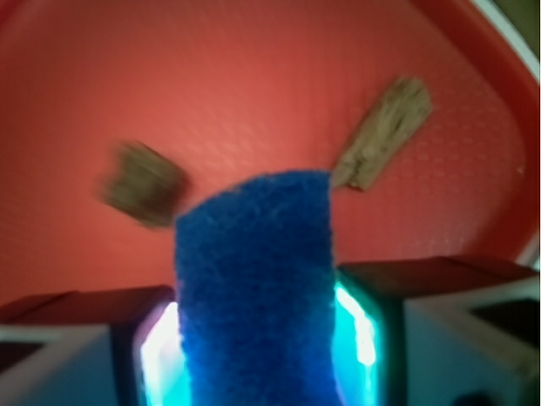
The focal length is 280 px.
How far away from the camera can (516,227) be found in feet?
0.449

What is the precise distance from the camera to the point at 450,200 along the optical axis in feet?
0.452

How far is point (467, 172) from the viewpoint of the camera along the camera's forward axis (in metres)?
0.137

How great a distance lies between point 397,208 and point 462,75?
7.8 centimetres

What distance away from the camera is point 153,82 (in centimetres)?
13.4

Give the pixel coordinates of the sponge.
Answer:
(254, 288)

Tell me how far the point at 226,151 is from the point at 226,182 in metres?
0.015

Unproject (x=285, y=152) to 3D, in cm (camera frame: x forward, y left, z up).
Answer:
(13.6, -1.4, 2.6)

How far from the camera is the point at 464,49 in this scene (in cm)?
13.2

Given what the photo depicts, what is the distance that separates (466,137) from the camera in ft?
0.447

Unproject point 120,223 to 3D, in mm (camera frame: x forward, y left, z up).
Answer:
(137, 68, -8)

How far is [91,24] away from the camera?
0.132 metres

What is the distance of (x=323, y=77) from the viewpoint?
0.441 ft

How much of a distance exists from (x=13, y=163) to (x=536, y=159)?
27.8 centimetres

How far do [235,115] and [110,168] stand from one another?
6.7cm
